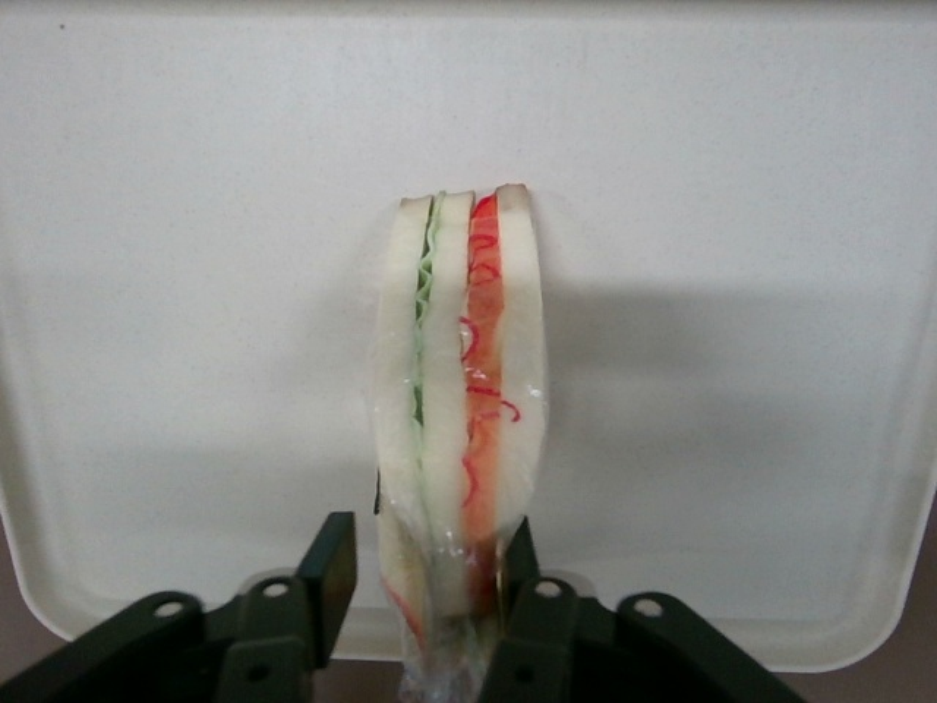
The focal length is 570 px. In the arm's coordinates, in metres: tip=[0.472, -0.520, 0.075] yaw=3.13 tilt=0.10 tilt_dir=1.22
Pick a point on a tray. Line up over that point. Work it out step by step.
Tray: pixel (220, 292)
Going straight down, the gripper lands at: (430, 541)
Offset right in the picture ≈ -0.086 m
Offset up in the picture ≈ 0.063 m
Picture right, in the arm's axes = (cos(yaw), sin(yaw)) = (cos(3.13), sin(3.13)) = (-1.000, 0.012)
Picture up, in the arm's axes = (-sin(yaw), cos(yaw)) = (-0.012, -1.000)
Move = offset right × picture right + offset up × picture up = -0.086 × (-1.000, 0.012) + 0.063 × (-0.012, -1.000) = (0.085, -0.064) m
Goal = tip + move = (0.472, -0.520) + (0.085, -0.064) = (0.557, -0.584) m
Length of the move = √(0.085² + (-0.064)²) = 0.106 m
Lined up to begin with (within 0.02 m)? 0.106 ≥ 0.02, so no
